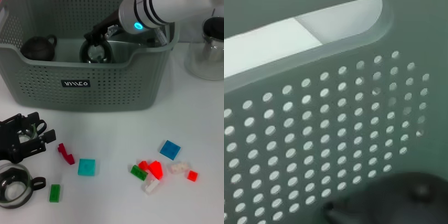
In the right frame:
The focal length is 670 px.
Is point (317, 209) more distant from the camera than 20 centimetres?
Yes.
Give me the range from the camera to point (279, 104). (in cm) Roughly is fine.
Roughly 32 centimetres.
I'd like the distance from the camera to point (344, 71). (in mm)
It's roughly 334 millimetres from the lens.
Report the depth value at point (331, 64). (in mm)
About 325 millimetres.
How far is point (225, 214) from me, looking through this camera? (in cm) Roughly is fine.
I'd say 34 centimetres.
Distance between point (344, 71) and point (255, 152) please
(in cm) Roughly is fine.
About 6 centimetres apart.
